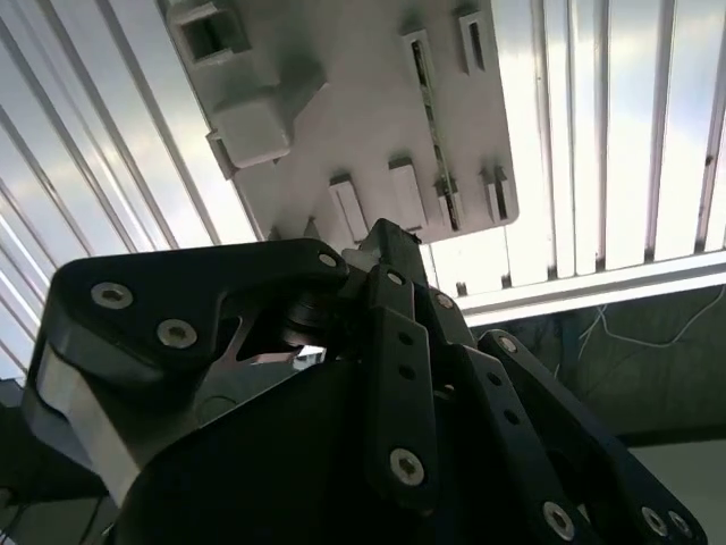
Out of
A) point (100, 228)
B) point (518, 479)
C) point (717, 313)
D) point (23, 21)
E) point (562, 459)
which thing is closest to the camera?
point (518, 479)

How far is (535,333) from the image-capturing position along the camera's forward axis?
4.663 ft

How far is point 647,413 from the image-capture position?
160.6 cm

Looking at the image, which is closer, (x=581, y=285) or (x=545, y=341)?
(x=581, y=285)

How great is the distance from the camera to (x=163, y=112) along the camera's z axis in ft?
1.09

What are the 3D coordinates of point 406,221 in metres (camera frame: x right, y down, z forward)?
(0.035, -0.037, 0.354)

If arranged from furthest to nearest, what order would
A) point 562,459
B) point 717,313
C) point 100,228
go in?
point 717,313 → point 100,228 → point 562,459

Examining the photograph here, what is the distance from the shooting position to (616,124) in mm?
323

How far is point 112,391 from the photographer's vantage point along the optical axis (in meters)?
0.07

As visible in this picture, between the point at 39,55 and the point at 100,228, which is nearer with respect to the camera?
the point at 39,55

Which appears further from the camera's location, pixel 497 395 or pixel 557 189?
pixel 557 189

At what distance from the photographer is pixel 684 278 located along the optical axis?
1.264ft

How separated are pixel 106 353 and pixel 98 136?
342 mm

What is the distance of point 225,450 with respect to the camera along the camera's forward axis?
0.06 m

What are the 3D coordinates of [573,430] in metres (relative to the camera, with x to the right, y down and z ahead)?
(0.047, 0.036, 0.099)

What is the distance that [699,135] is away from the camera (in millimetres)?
324

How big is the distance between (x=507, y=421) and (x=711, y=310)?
1.65m

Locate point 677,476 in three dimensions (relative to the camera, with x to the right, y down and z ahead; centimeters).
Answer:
(112.4, 73.5, 157.8)

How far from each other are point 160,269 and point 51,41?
0.33 m

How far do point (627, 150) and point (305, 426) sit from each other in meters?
0.35

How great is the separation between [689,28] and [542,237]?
16.8 centimetres

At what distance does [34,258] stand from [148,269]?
41.4cm

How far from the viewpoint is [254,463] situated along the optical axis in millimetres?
63
